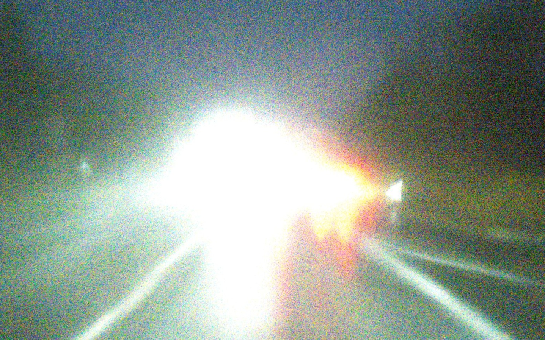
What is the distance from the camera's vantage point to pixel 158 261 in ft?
30.9

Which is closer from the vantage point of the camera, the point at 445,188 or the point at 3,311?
the point at 3,311

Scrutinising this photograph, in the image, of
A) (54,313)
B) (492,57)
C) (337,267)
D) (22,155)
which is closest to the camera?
(54,313)

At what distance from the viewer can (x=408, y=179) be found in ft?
107

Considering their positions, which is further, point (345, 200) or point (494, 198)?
point (345, 200)

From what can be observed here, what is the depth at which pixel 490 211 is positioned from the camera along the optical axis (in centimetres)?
2489

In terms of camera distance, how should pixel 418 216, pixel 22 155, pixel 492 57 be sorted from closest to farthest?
pixel 418 216 < pixel 492 57 < pixel 22 155

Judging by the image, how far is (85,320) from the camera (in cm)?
597

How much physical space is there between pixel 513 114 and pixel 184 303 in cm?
3233

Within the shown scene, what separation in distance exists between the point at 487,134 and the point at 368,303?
29.1 m

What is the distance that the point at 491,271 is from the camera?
31.4 feet

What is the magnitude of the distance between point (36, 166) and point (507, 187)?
3576 centimetres

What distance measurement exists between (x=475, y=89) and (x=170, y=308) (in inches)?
1215

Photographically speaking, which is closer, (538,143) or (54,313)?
(54,313)

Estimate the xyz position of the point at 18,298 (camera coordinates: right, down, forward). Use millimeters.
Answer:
(-2792, 1349, 6852)

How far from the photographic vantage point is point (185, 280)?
312 inches

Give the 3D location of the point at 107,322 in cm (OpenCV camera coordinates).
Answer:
(-158, 140, 597)

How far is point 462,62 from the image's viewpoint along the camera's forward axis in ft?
112

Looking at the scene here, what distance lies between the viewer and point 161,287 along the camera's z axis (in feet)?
25.2

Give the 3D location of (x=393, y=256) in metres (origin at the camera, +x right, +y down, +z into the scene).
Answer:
(2.12, 1.44, 10.63)

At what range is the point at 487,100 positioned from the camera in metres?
34.1

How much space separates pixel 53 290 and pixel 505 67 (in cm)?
3209

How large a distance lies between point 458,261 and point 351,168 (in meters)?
24.5
